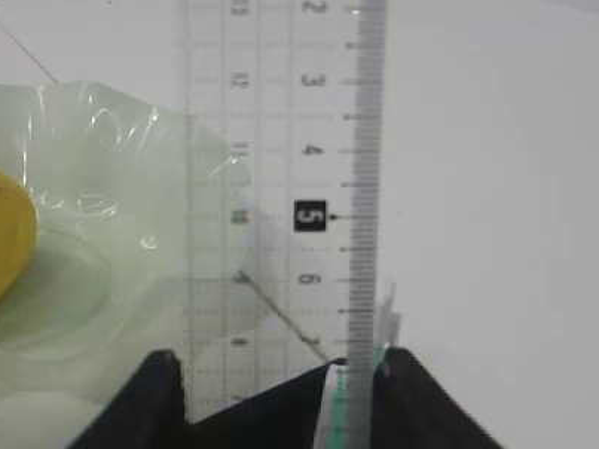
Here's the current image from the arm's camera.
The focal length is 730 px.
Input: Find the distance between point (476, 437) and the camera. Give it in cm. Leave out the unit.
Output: 8.9
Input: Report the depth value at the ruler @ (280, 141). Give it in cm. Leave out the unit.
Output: 11.5
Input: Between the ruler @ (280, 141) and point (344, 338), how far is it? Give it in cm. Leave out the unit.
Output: 3.5
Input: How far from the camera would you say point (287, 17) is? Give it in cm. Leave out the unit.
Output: 11.1
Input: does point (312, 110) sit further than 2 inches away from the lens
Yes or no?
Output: yes
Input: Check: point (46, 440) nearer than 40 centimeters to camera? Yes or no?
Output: yes
